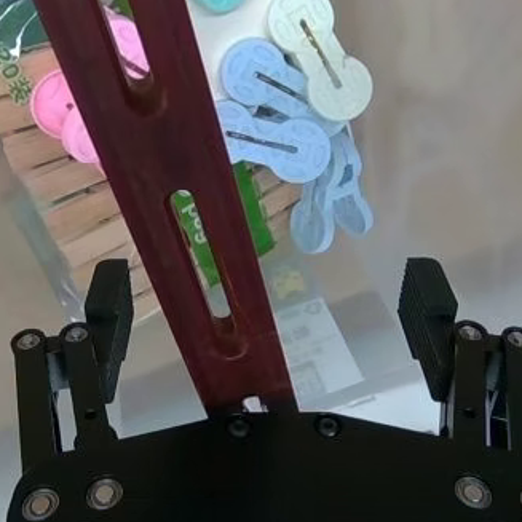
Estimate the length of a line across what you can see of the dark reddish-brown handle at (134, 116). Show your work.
Real size ≈ 1.8 cm
Edge pixels: (90, 135), (208, 86)
Size in pixels = √((208 − 90)² + (135 − 86)²) = 128 px
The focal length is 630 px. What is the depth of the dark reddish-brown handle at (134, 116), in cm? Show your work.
Depth = focal length × real size / size in pixels = 630 × 1.8 / 128 = 8.9 cm
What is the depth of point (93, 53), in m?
0.083
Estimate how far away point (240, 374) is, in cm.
13.3
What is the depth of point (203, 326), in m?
0.112
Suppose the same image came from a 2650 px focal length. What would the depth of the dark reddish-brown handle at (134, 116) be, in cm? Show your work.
Depth = focal length × real size / size in pixels = 2650 × 1.8 / 128 = 37.3 cm
